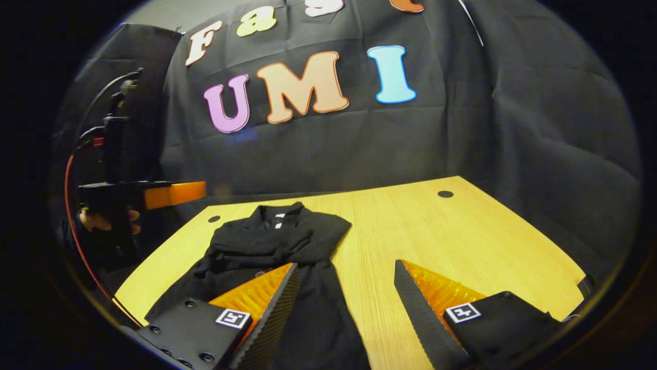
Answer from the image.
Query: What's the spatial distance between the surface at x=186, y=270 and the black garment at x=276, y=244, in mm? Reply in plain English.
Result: Between the surface at x=186, y=270 and the black garment at x=276, y=244, the distance is 266 mm.
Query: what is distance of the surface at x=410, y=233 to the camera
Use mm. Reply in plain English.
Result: In camera coordinates, the surface at x=410, y=233 has a depth of 416 mm.
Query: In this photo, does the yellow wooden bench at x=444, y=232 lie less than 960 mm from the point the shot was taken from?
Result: Yes.
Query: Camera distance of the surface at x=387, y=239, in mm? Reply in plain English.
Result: Seen from the camera, the surface at x=387, y=239 lies at a depth of 415 mm.
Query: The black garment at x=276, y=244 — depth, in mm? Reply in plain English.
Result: The depth of the black garment at x=276, y=244 is 386 mm.
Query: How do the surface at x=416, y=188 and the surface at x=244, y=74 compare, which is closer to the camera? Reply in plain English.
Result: The nearer to the camera, of the surface at x=416, y=188 and the surface at x=244, y=74, is the surface at x=416, y=188.
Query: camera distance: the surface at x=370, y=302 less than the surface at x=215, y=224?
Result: Yes.
